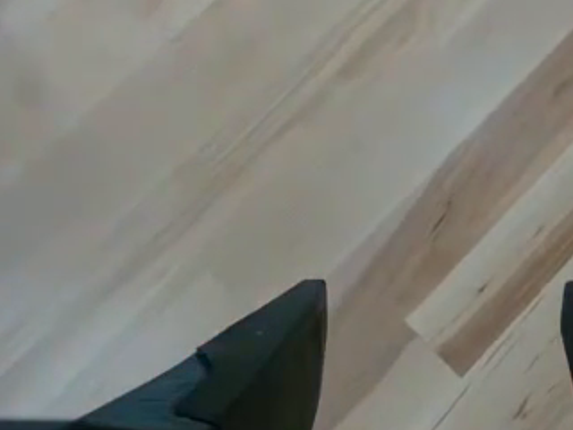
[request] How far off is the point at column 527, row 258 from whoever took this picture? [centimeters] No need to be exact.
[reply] It's 29cm away.
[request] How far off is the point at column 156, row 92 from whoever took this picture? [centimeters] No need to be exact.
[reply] It's 29cm away.
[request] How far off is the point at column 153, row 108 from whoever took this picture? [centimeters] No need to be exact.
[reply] It's 29cm away.
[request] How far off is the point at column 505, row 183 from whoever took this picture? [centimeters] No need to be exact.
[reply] It's 29cm away.
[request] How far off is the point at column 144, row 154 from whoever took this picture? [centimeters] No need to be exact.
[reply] It's 29cm away.
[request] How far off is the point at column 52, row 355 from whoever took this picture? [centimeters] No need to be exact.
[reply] It's 29cm away.
